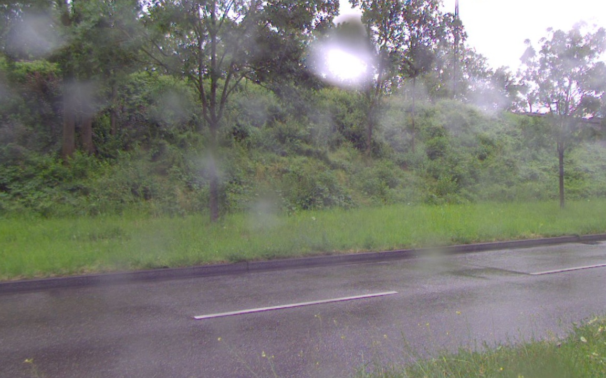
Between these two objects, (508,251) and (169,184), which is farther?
(169,184)

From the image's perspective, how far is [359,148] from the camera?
24401 millimetres

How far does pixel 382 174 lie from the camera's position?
21.1 m

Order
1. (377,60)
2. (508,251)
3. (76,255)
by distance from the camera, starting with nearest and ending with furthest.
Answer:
1. (76,255)
2. (508,251)
3. (377,60)

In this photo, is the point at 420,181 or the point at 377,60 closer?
the point at 420,181

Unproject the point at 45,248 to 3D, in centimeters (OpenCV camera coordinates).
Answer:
(-479, 106, 993)

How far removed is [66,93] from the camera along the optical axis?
17.5 meters

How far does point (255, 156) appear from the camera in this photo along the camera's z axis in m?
20.7

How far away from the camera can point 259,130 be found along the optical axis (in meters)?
21.7

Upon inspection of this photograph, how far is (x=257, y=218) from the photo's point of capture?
1469cm

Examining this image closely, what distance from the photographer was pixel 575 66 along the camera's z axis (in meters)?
19.2

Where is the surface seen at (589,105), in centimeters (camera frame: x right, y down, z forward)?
(1067, -297, 1869)

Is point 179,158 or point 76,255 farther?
point 179,158

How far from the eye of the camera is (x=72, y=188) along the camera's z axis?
15804mm

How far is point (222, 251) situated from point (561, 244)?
9993 mm

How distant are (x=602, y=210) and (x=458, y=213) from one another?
713 cm

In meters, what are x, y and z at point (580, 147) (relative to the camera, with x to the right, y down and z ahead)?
(17.99, -2.62, 32.70)

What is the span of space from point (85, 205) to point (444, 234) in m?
9.79

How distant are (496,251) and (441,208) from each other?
3265mm

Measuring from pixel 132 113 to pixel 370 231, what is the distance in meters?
12.9

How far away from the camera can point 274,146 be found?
21.5 m

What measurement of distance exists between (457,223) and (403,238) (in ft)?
7.03

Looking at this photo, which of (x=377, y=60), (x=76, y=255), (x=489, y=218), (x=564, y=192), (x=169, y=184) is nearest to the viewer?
(x=76, y=255)
